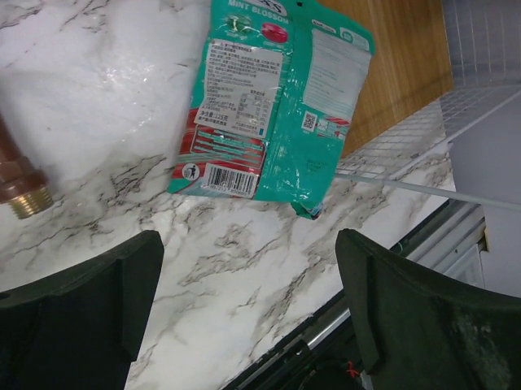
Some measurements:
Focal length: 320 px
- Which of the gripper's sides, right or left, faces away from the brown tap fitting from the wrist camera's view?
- right
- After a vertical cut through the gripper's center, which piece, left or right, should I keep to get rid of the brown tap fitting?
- right
